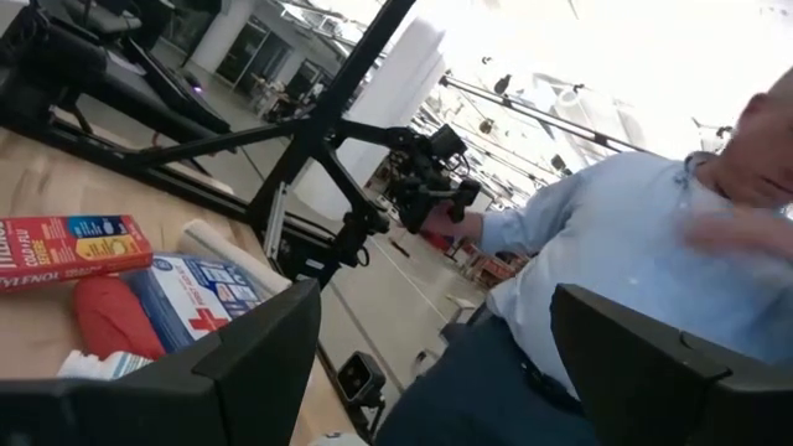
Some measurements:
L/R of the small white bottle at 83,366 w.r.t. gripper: left
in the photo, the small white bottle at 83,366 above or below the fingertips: below
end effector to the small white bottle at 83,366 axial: 0.120 metres
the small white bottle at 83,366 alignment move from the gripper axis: left by 0.221 metres and down by 0.121 metres
